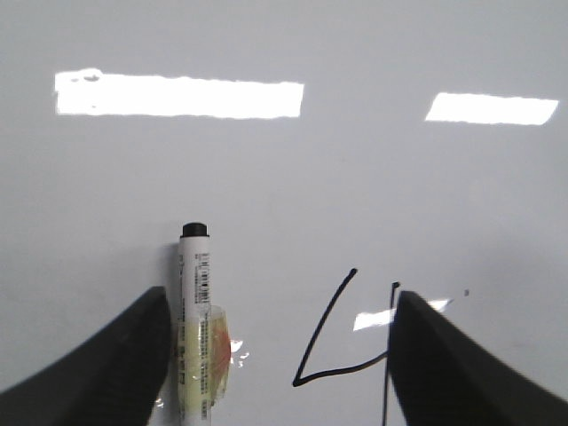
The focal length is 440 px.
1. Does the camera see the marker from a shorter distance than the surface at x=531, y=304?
Yes.
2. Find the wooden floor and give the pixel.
I can't see the wooden floor here.
